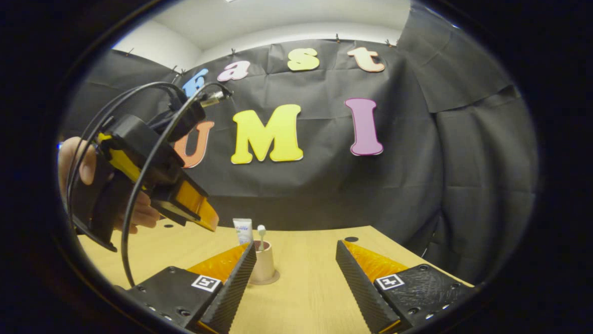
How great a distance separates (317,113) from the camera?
73.3 centimetres

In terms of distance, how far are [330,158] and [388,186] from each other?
298 millimetres

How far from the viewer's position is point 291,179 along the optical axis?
699 millimetres

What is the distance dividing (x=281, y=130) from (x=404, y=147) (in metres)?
0.588

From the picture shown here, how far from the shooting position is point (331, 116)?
71.4cm

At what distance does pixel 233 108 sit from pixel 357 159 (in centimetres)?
73.5

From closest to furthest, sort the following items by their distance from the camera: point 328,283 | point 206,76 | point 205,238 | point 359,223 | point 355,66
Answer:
point 328,283
point 205,238
point 359,223
point 355,66
point 206,76

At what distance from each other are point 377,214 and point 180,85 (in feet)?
5.868

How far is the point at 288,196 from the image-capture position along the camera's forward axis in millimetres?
695

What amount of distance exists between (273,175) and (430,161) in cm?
75.7

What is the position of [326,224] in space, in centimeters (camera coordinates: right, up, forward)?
(13.4, -28.9, 66.6)

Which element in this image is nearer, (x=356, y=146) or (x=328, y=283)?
(x=328, y=283)

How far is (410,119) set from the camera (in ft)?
2.013

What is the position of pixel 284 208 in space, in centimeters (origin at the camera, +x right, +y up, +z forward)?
(-5.1, -20.8, 69.3)

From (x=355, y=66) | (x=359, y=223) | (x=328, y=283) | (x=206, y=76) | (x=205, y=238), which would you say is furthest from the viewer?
(x=206, y=76)

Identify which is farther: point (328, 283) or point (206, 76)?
point (206, 76)

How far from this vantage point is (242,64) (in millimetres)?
891

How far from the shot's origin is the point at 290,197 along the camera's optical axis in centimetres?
69.4

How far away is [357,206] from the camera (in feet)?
2.137

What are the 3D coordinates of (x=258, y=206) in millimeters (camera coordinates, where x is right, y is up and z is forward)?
(-175, -201, 703)

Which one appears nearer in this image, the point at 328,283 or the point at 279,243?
the point at 328,283

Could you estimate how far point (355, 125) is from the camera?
65.8cm

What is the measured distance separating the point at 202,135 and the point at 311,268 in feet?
2.979
